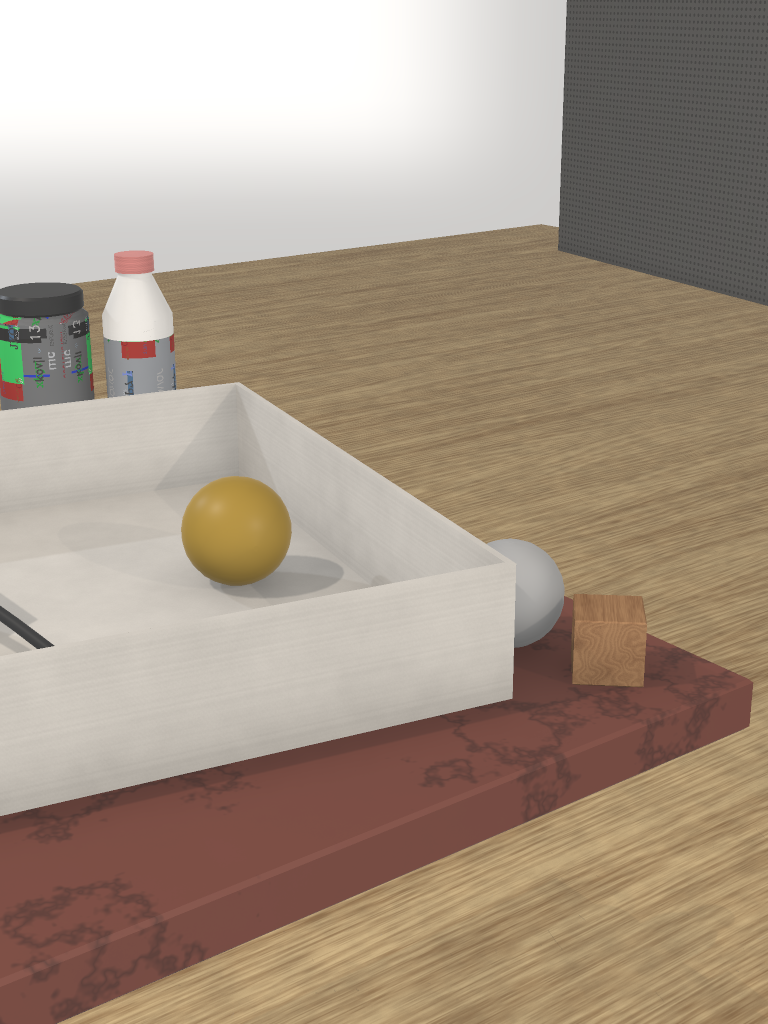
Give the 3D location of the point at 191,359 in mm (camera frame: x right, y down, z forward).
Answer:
(-592, -469, 4539)

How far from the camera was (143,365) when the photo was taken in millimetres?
1135

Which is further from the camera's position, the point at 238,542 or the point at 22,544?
the point at 22,544

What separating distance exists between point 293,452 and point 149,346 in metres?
0.206

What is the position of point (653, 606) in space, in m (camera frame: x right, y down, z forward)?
(0.497, 0.174, 2.723)

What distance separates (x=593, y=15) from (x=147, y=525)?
536.6 cm

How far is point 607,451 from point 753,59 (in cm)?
218.8

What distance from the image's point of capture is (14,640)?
32.56 inches

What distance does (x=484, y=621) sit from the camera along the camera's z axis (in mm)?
741

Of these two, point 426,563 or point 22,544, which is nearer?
point 426,563

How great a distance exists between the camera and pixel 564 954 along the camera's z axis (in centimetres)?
174.7

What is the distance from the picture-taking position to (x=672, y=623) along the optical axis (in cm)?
265.0

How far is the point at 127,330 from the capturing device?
1125mm

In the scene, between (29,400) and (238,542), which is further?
(29,400)

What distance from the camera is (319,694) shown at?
71.1 cm

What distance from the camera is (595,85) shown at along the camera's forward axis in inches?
234.16

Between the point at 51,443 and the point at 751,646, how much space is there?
5.841 ft

